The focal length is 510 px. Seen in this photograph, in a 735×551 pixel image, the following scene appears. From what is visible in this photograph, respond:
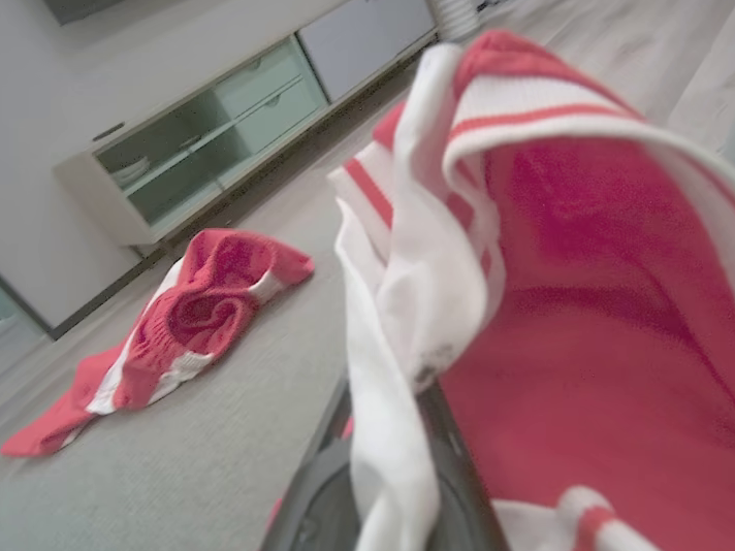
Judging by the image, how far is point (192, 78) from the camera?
2.255 meters

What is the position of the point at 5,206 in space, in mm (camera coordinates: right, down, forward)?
(-1272, -239, 1838)

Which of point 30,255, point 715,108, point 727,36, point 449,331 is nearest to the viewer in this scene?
point 449,331

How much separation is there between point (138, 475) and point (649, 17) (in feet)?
7.171

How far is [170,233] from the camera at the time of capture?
6.216 ft

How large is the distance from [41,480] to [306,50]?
7.082ft

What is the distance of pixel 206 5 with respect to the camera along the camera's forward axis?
228.8 cm

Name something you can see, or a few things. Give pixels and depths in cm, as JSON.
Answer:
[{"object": "low cabinet", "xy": [236, 128], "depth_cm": 206.6}]

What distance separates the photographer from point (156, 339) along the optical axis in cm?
33.6

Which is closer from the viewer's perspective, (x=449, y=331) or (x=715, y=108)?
(x=449, y=331)

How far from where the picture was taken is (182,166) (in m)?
1.984

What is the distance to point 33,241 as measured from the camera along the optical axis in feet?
6.218

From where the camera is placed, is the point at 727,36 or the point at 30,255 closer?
the point at 727,36

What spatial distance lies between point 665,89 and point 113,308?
1907mm

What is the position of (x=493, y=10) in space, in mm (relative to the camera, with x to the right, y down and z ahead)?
(802, -1664, 3375)

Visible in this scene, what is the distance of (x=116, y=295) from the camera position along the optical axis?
205.4cm

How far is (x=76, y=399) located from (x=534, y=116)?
1.365 ft

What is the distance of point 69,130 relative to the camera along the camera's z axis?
195.9 centimetres
